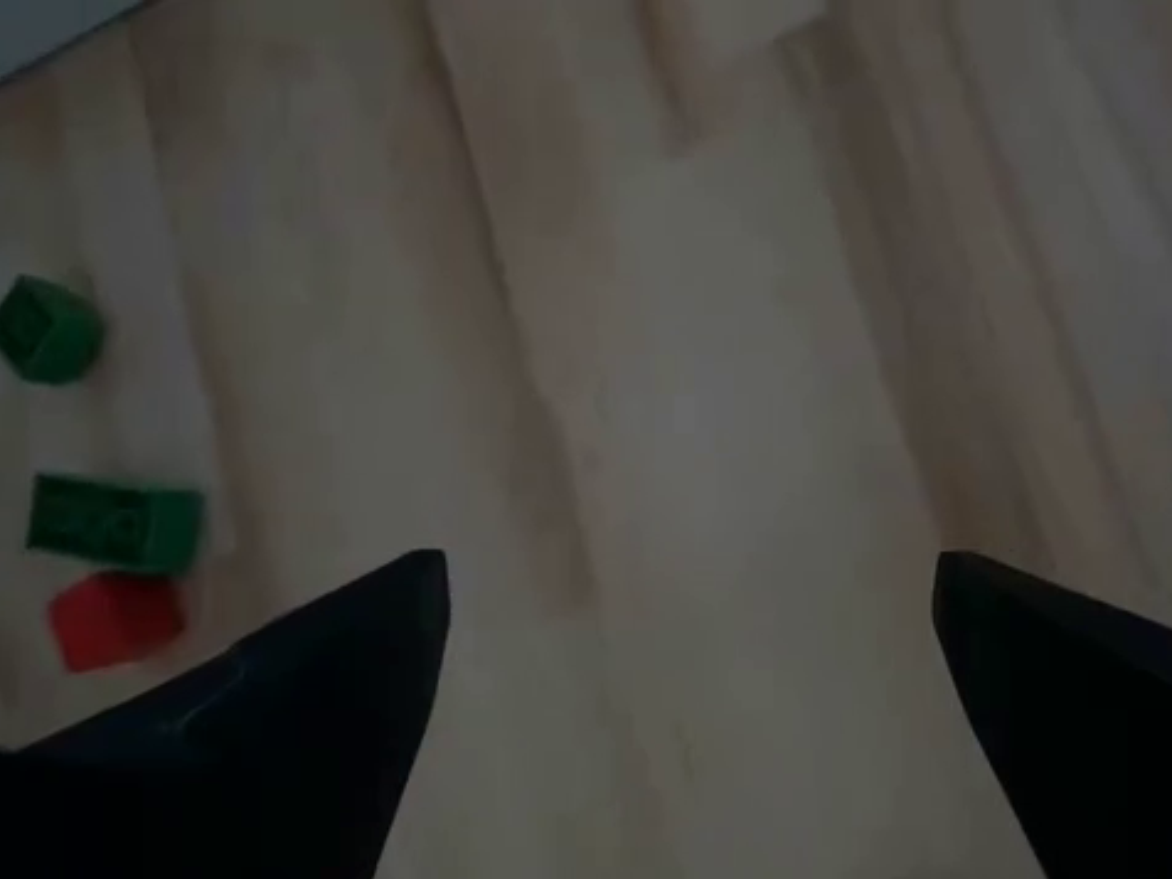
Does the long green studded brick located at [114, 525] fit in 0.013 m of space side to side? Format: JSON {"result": false}
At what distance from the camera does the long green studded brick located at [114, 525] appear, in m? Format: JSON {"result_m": 0.305}
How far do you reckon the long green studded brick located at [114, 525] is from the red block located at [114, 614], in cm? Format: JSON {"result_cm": 3.4}
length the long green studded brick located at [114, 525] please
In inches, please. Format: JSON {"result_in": 2.6}
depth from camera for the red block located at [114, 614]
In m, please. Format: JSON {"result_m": 0.295}
